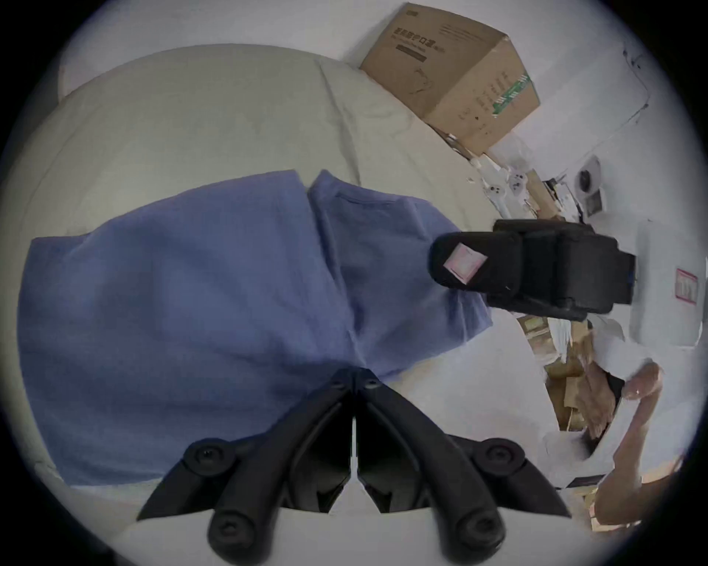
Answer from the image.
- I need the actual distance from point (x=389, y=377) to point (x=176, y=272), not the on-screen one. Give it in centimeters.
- 15.3 cm
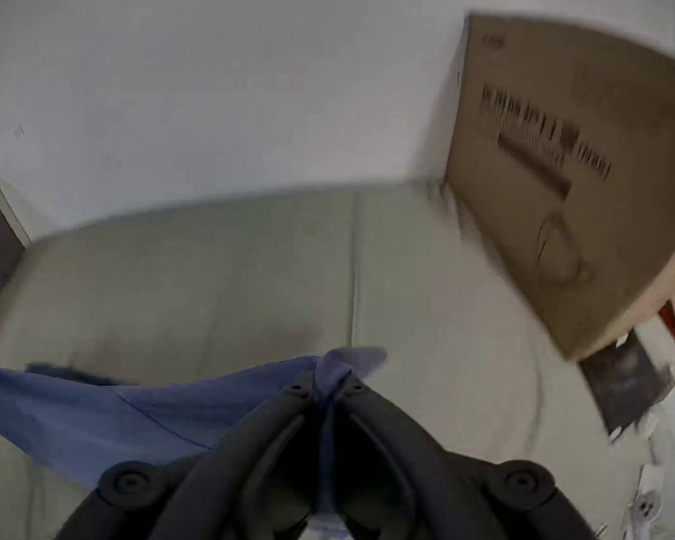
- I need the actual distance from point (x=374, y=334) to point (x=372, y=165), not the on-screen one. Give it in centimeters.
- 47.1 cm
